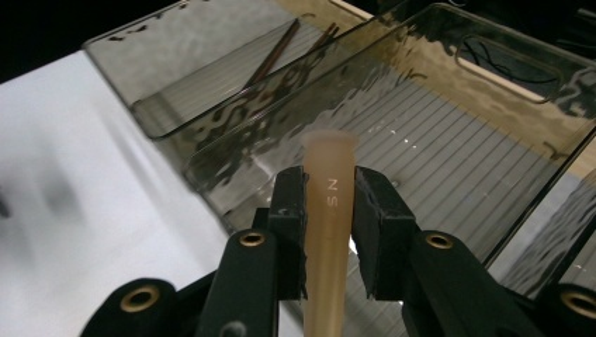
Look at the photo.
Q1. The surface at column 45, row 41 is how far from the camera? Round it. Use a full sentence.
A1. Judging by eye, the surface at column 45, row 41 is 52 centimetres from the camera.

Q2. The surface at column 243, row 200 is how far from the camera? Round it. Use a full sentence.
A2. Judging by eye, the surface at column 243, row 200 is 25 centimetres from the camera.

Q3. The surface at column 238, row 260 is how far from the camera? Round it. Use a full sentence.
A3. Judging by eye, the surface at column 238, row 260 is 6 centimetres from the camera.

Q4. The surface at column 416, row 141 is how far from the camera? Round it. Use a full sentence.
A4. Judging by eye, the surface at column 416, row 141 is 28 centimetres from the camera.

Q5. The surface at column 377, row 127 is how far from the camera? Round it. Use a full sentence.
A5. Judging by eye, the surface at column 377, row 127 is 29 centimetres from the camera.

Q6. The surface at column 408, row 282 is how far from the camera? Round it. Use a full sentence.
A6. Judging by eye, the surface at column 408, row 282 is 7 centimetres from the camera.

